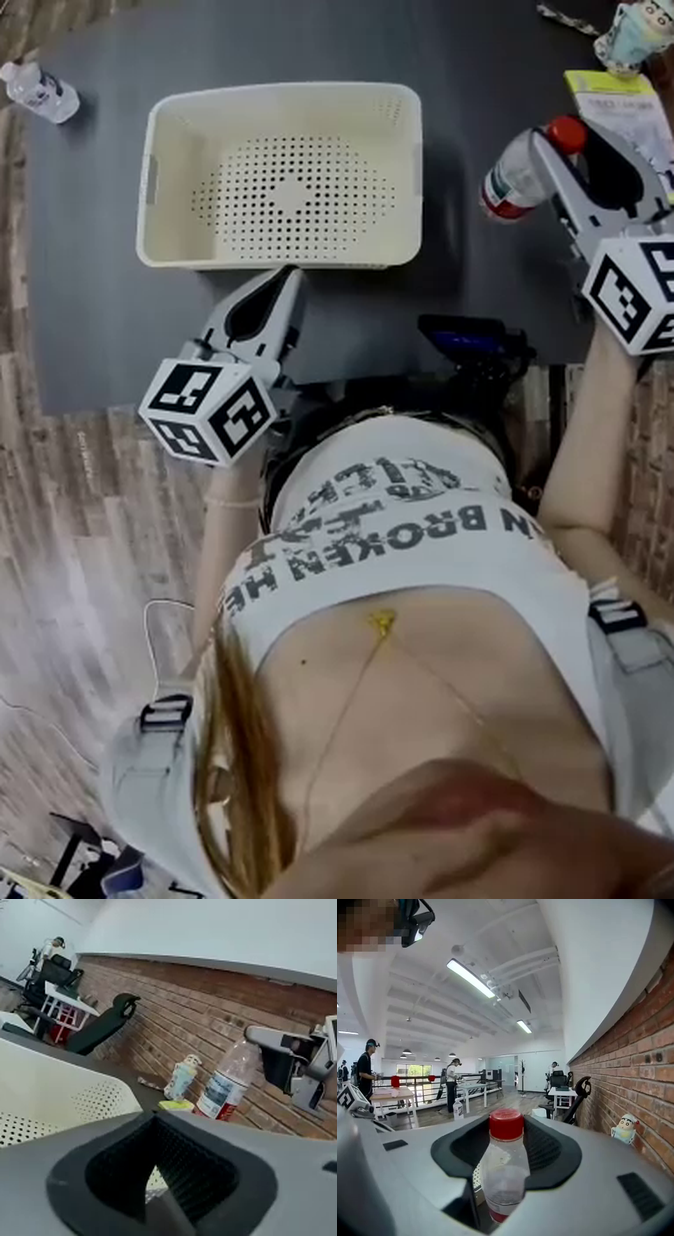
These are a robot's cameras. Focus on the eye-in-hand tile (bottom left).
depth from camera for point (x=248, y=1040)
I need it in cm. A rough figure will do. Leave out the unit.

30

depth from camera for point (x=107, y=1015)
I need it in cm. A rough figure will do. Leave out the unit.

132

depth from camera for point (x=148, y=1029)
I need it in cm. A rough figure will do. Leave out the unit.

127

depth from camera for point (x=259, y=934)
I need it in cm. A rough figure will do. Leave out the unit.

65

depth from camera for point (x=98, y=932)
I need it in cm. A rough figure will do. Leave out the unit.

262

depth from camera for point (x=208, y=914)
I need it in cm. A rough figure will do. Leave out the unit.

88

